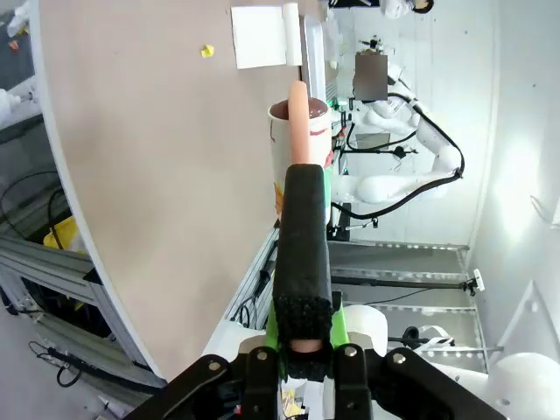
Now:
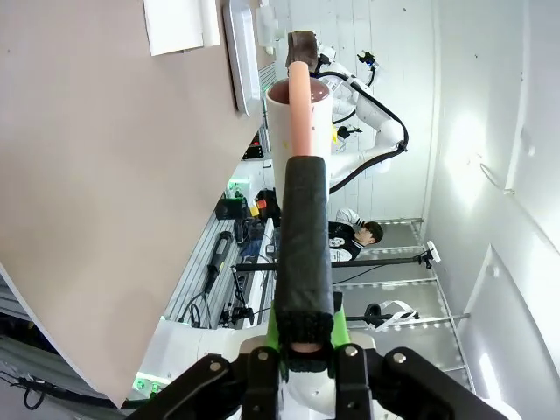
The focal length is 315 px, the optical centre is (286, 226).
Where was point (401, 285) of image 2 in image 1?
[440, 312]
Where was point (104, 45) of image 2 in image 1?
[198, 56]
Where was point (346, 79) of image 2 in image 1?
[408, 101]
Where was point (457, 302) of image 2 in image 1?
[492, 334]
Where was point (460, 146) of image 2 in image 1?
[513, 176]
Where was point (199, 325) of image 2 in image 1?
[248, 326]
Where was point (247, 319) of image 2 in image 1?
hidden
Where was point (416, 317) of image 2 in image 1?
[451, 344]
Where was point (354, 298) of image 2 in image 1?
[394, 320]
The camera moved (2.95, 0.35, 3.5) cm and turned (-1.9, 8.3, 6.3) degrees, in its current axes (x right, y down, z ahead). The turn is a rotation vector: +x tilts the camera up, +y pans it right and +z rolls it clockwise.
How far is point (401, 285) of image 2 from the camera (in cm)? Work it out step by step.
Match in image 1: (440, 312)
Lens distortion: too large to triangulate
Estimated depth ~ 352.2 cm
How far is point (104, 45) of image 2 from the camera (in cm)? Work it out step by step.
Match in image 1: (198, 56)
Lens distortion: too large to triangulate
Estimated depth ~ 27.8 cm
